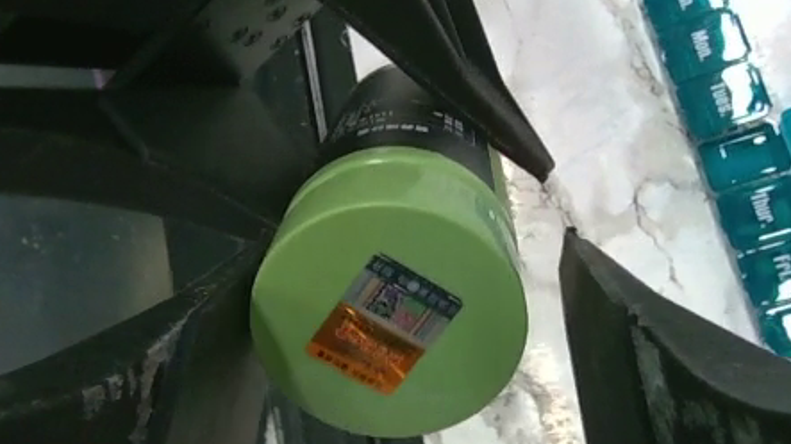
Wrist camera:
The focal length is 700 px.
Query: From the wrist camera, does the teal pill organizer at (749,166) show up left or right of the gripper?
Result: Right.
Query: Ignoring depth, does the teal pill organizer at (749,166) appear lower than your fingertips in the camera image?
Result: No.
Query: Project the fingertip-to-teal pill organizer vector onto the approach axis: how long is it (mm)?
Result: ~131 millimeters.
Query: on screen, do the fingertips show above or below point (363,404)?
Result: Above.
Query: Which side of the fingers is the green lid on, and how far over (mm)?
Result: Left by 5 millimeters.
